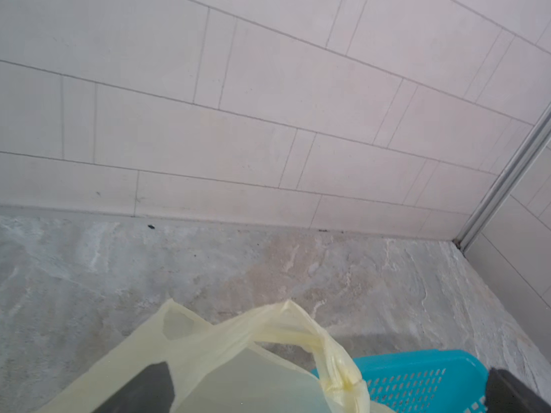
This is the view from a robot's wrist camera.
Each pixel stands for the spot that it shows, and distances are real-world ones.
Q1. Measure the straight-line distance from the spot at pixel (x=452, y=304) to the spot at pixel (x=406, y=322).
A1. The spot at pixel (x=452, y=304) and the spot at pixel (x=406, y=322) are 134 mm apart.

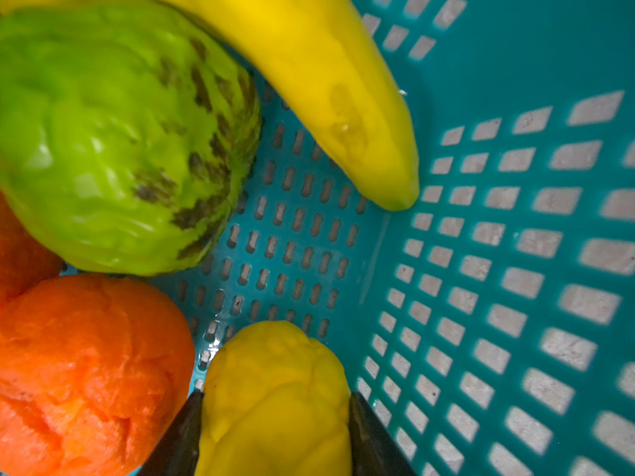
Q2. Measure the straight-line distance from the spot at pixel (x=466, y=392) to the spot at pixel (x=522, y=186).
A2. The spot at pixel (x=466, y=392) and the spot at pixel (x=522, y=186) are 59 mm apart.

